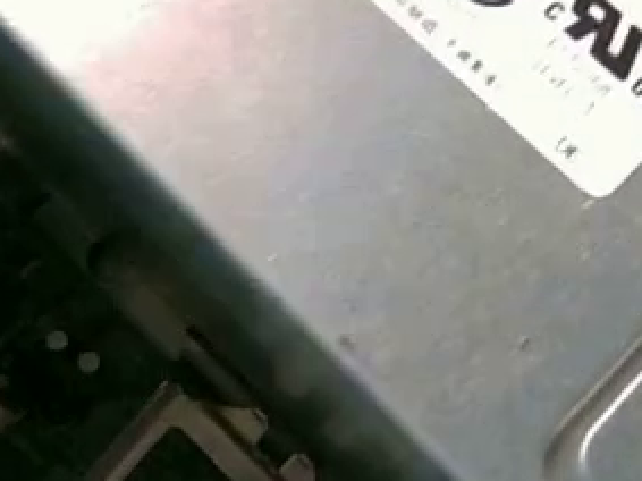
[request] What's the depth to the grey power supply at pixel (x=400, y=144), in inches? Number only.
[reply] 2.4
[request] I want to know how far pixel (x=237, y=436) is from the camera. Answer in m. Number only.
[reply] 0.168
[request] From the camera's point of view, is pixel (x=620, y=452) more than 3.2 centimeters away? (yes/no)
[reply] yes
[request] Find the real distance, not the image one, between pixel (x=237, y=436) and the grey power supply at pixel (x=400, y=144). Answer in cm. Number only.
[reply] 11.8
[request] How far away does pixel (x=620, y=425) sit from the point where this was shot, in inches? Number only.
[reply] 2.2
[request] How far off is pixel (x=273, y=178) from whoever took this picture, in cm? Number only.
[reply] 5.9
